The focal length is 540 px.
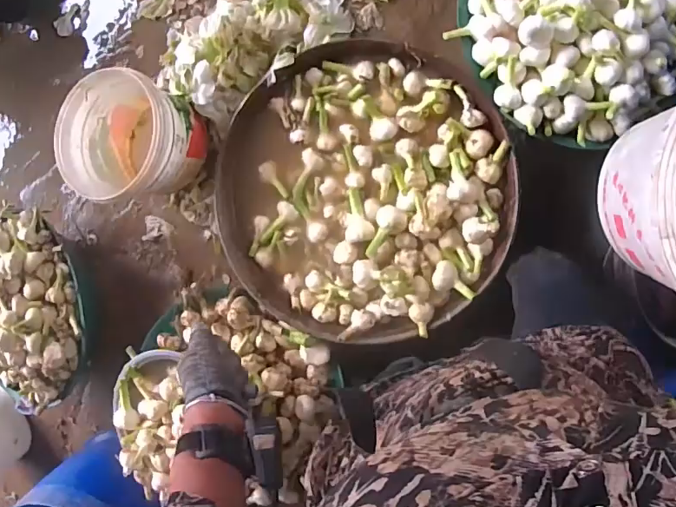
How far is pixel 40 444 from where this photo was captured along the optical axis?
64.71 inches

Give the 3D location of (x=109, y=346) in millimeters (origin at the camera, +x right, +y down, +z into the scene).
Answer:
(-674, 266, 1446)

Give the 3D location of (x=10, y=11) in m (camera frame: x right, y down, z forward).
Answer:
(-1.142, -0.792, 1.420)

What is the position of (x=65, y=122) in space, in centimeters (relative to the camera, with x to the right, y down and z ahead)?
(-63.9, -29.3, 109.3)

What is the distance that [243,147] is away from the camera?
1.154 metres

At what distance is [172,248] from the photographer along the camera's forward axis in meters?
1.417

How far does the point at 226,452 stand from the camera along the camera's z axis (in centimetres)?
45.9

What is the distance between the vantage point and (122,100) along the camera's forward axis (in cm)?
127.8

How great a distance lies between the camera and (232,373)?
1.812ft

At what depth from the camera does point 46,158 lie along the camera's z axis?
4.958ft

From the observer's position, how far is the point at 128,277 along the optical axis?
140.9 centimetres

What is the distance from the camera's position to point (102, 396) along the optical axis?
1483mm

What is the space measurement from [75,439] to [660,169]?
5.890 feet
